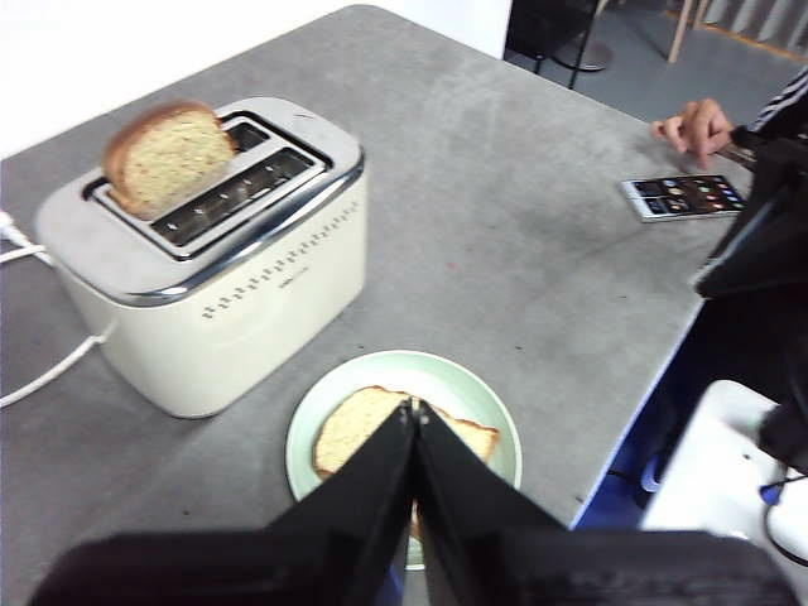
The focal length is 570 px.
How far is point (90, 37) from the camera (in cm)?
74.4
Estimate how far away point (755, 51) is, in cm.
289.7
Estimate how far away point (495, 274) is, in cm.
66.6
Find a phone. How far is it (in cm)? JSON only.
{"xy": [669, 198], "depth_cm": 77.5}
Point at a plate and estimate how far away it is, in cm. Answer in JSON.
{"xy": [431, 378], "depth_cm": 56.3}
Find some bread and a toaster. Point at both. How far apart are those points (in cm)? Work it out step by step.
Bread: pixel (174, 150), depth ≈ 44.6 cm
Toaster: pixel (203, 296), depth ≈ 40.1 cm
Difference across the image ≈ 11.9 cm
Depth difference = 44.6 - 40.1 = 4.5 cm
Total distance = √(difference across the image² + depth difference²) = √(11.9² + 4.5²) = 12.7 cm
